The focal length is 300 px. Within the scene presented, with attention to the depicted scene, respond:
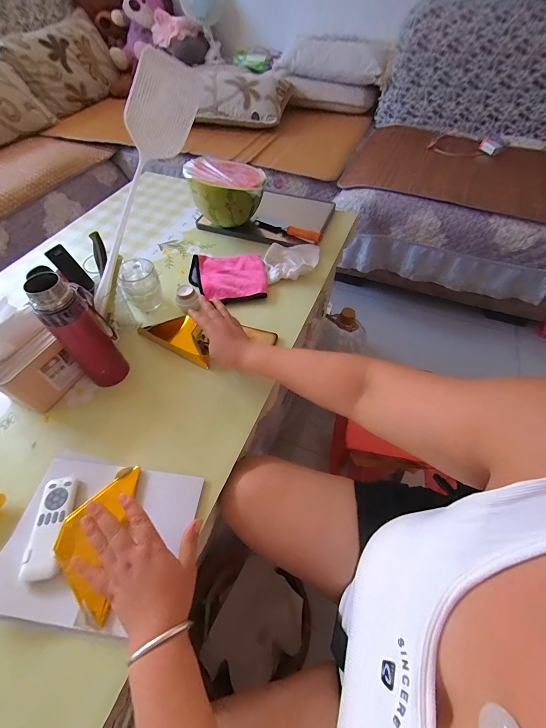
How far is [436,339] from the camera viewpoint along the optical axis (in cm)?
139.0

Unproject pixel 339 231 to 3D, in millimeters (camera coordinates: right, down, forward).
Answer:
(182, -360, 830)

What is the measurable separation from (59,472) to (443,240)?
1260mm

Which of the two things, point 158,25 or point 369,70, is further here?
point 158,25

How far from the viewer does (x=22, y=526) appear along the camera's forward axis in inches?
16.49

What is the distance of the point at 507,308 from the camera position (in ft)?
3.951

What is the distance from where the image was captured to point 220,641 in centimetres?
61.9

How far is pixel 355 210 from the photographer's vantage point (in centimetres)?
111.2

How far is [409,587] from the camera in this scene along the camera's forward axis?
0.264 meters

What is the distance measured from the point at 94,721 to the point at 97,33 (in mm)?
2700

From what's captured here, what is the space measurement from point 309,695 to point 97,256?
748 millimetres

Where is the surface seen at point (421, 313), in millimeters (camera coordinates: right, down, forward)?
(657, -224, 1353)

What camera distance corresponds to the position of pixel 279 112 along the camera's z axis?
1357 millimetres

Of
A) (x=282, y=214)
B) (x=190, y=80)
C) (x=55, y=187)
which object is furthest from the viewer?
(x=55, y=187)

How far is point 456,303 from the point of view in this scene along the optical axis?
1277 mm

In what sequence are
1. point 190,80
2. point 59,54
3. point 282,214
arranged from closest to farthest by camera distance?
point 190,80
point 282,214
point 59,54

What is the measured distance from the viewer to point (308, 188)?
47.23 inches

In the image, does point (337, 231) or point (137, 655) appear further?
point (337, 231)

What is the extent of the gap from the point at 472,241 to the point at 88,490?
1275 mm

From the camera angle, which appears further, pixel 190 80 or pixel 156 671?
pixel 190 80

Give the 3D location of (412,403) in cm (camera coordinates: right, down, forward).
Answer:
(14.9, 4.3, 32.7)

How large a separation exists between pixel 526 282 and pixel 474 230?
0.919ft

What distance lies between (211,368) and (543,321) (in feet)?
4.475
